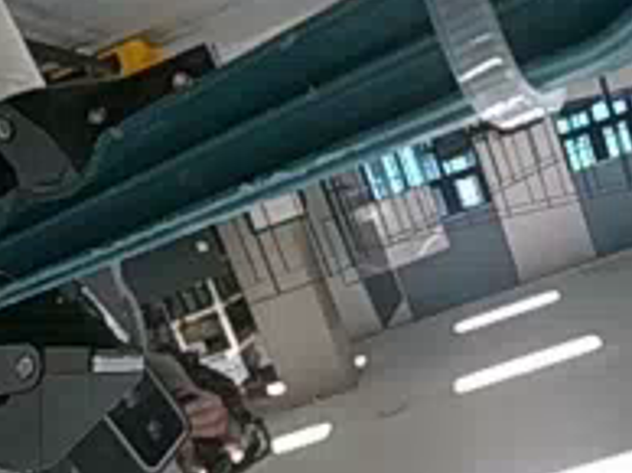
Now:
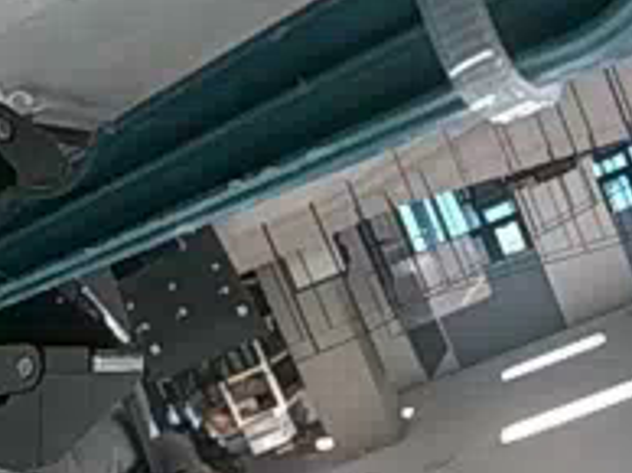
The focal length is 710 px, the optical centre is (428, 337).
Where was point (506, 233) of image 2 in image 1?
[466, 185]
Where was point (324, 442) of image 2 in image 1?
[275, 386]
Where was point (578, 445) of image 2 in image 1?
[531, 397]
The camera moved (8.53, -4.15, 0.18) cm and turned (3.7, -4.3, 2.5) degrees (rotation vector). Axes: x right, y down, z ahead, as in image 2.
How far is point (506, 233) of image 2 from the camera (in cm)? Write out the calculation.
In image 1: (466, 185)
Lens distortion: small
Without the rotation = (466, 185) rotated by (-3.7, 4.3, -2.5) degrees = (513, 229)
Shift in x = 513 - 506 = 7 px, too small to triangulate
Estimated depth ≈ 817.6 cm
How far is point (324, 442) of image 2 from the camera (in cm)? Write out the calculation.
In image 1: (275, 386)
Lens distortion: small
Without the rotation = (275, 386) rotated by (-3.7, 4.3, -2.5) degrees = (332, 437)
Shift in x = 332 - 324 = 8 px, too small to triangulate
Estimated depth ≈ 688.4 cm
